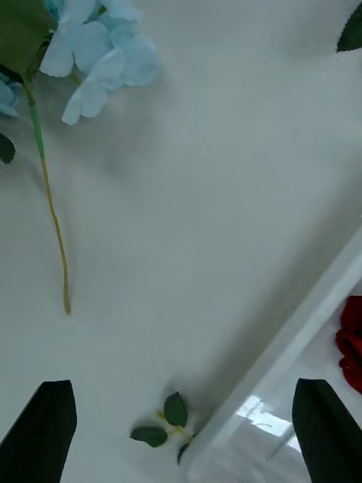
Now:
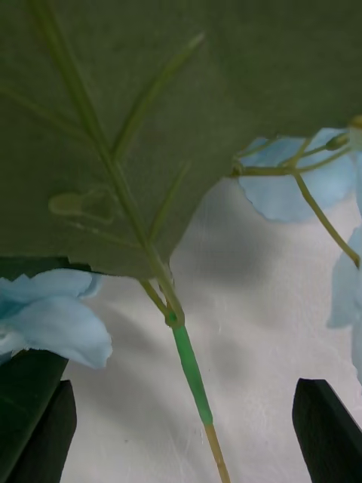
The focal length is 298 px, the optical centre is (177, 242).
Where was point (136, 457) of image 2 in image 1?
[17, 202]
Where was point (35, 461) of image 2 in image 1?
out of view
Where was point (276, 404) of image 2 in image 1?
[83, 181]
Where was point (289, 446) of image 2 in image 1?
[86, 205]
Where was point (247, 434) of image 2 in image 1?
[69, 195]
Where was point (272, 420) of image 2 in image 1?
[80, 189]
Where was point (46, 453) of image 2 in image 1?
out of view
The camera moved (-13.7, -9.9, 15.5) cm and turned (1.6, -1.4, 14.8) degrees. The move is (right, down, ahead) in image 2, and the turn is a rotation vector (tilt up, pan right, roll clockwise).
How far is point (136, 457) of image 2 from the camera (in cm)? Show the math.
Match in image 1: (17, 202)
Lens distortion: small
Without the rotation = (17, 202) rotated by (-1.6, 1.4, -14.8) degrees = (23, 251)
Shift in y = 251 - 457 = -206 px
Pixels from centre = 251 - 242 = 9 px
Depth = (focal length * move down - pixels from centre * move ahead) / shift = (298 * (-9.9) - 9 * 15.5) / (-206) = (-2950.2 - 139.5) / (-206) = -3089.7 / (-206) = 15.0 cm
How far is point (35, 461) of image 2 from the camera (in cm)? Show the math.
Match in image 1: out of view, so can't triangulate
Depth ≈ 7.7 cm
